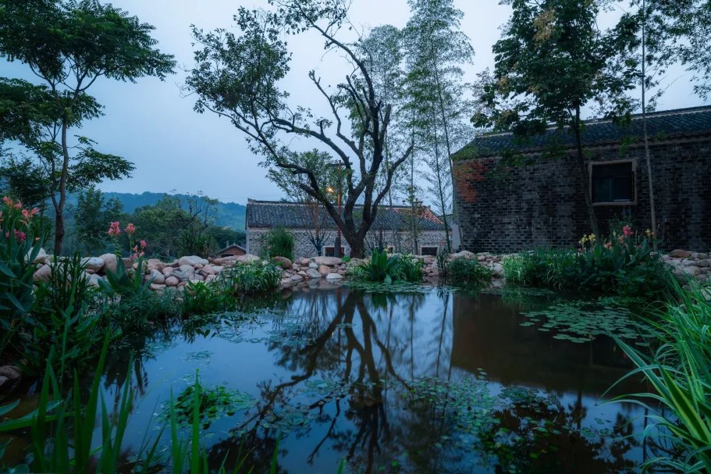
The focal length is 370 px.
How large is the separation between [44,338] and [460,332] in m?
3.33

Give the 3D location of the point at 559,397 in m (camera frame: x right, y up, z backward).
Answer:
(1.20, -0.94, -2.14)

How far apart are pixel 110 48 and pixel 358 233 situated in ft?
29.3

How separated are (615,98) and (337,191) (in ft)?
28.5

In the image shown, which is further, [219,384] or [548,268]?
[548,268]

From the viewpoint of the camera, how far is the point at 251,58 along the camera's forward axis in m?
9.24

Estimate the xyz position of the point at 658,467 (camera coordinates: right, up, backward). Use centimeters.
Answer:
(124, -94, -149)

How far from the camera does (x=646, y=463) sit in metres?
1.16

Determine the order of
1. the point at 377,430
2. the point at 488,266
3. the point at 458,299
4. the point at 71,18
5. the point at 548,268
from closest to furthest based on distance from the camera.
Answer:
1. the point at 377,430
2. the point at 458,299
3. the point at 548,268
4. the point at 488,266
5. the point at 71,18

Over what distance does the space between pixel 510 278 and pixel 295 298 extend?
14.3 feet

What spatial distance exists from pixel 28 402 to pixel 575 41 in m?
11.8

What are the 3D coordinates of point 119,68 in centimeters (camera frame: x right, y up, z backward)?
(-717, 513, -1112)

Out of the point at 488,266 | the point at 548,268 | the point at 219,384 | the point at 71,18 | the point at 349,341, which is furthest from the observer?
the point at 71,18

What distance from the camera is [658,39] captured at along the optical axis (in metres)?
9.16

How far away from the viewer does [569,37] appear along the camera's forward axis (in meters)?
9.30

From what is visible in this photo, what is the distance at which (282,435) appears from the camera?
1.72 meters

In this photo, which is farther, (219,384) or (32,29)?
(32,29)

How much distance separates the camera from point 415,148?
40.5 ft

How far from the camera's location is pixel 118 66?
11.1 metres

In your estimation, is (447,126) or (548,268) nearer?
(548,268)

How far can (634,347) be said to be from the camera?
9.57 ft

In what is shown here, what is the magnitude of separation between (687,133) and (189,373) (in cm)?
1321

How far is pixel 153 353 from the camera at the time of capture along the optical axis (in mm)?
2912
